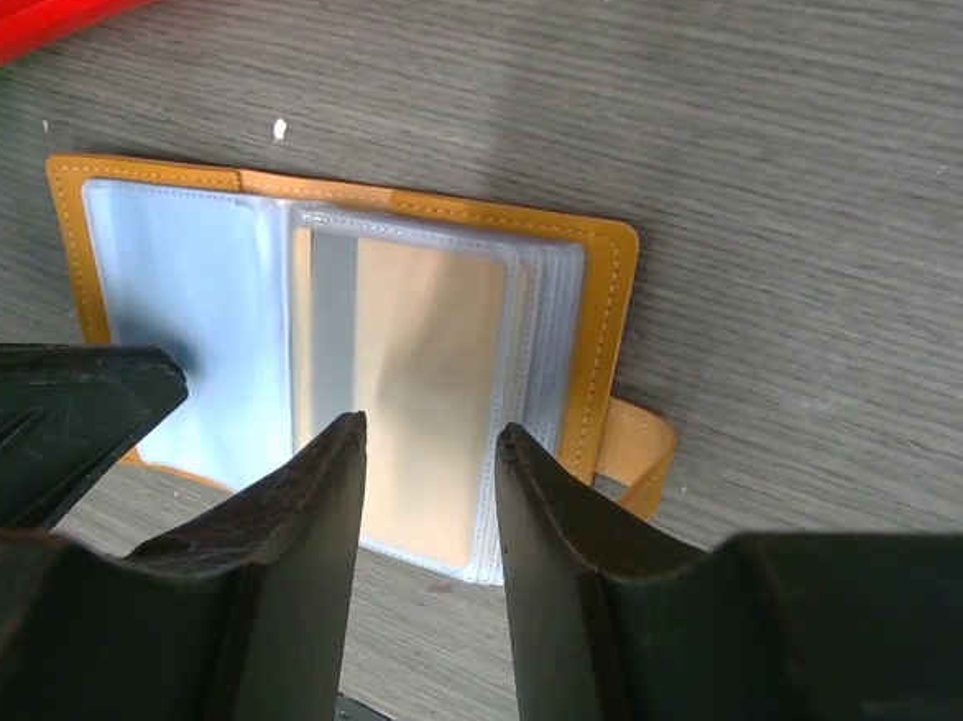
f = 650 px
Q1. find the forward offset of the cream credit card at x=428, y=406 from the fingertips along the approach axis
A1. Around 11 mm

